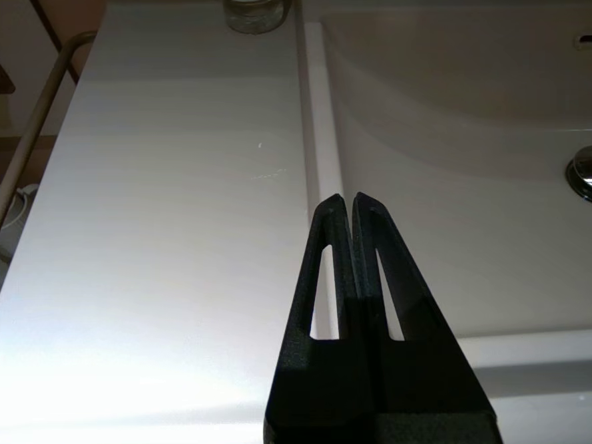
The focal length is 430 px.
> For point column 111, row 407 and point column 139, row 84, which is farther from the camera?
It's point column 139, row 84.
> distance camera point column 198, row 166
Somewhere near 43.0 centimetres.
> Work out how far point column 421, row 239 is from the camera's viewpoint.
About 41.0 centimetres.
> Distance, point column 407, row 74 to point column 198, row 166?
~26.4 centimetres
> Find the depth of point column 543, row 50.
48.0 centimetres, roughly.
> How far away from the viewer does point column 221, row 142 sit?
The depth is 44.9 centimetres.
